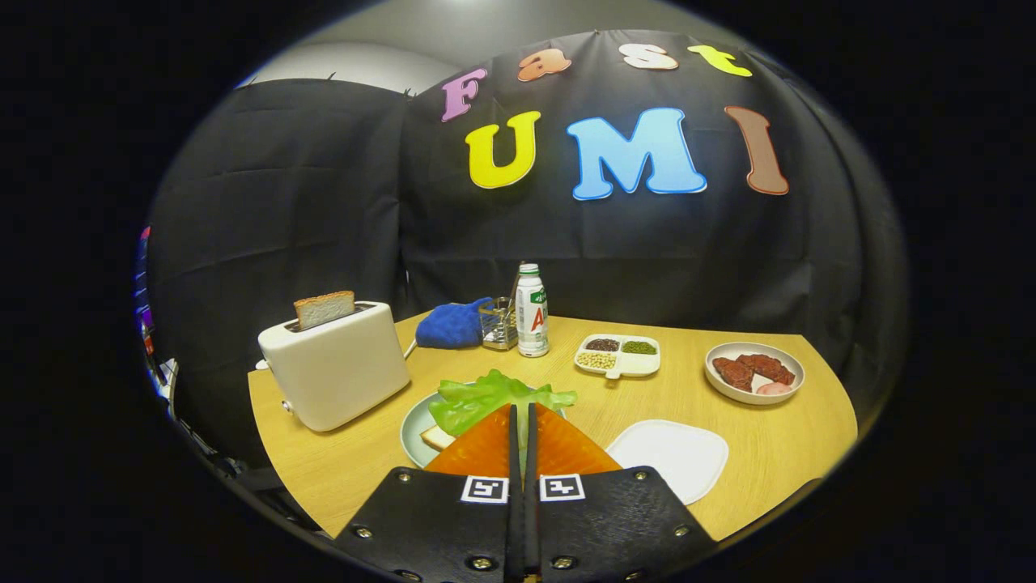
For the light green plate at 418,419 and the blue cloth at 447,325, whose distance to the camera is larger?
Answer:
Looks like the blue cloth.
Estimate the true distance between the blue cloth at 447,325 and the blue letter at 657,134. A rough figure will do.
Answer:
76 cm
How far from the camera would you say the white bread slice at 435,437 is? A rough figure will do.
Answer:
I'd estimate 26 cm.
